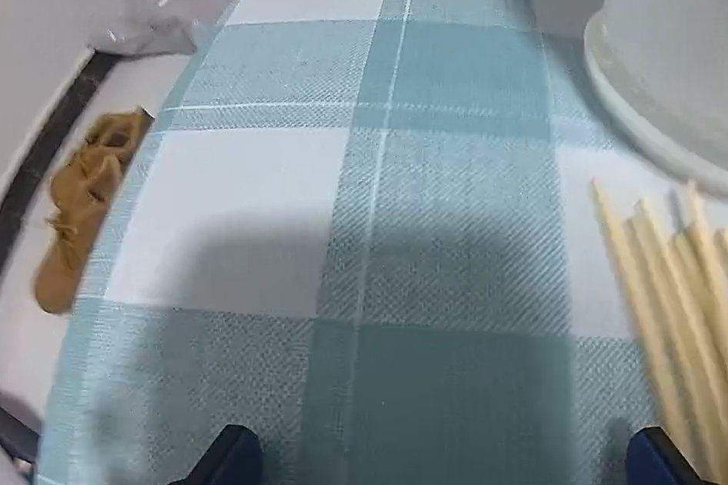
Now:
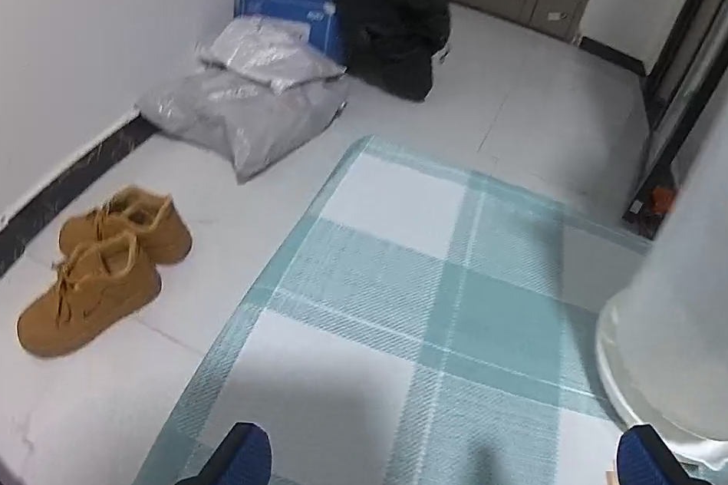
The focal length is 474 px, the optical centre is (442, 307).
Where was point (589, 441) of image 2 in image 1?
[603, 180]
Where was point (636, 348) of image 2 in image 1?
[634, 46]
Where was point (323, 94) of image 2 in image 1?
out of view
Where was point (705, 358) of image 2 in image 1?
[726, 25]
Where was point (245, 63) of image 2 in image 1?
out of view
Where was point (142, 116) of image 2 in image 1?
[98, 51]
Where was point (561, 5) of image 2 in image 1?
out of view
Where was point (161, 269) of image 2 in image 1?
hidden
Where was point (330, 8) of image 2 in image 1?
out of view
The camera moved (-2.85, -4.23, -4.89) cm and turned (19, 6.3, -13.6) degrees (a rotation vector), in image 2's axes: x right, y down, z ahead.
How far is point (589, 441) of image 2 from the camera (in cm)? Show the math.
In image 1: (603, 180)
Lens distortion: too large to triangulate
Depth ~ 20.8 cm
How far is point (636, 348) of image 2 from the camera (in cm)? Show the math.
In image 1: (634, 46)
Lens distortion: too large to triangulate
Depth ~ 20.3 cm
